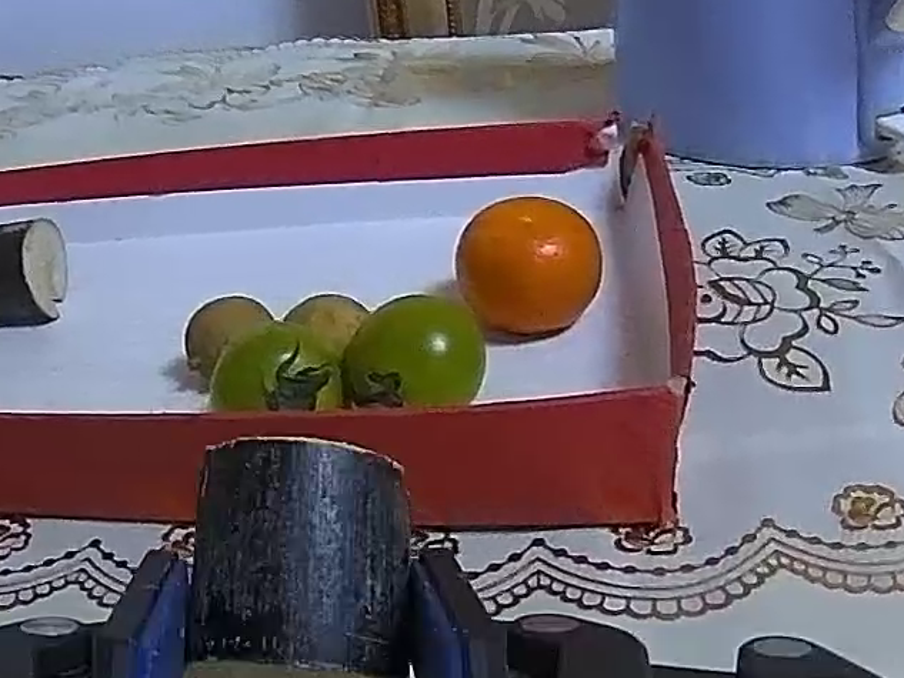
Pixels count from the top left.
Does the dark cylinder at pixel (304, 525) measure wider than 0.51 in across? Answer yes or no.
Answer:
yes
